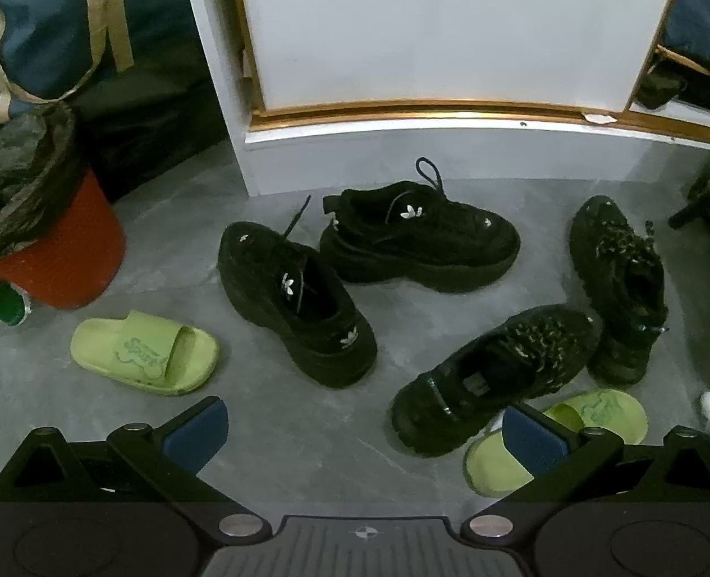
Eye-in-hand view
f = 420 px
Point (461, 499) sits 41.9cm from the camera.
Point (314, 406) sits 48.1cm from the camera.
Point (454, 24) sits 43.8cm from the camera.
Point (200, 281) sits 56.9cm from the camera.
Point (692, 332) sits 50.1cm from the camera.
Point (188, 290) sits 56.3cm from the camera.
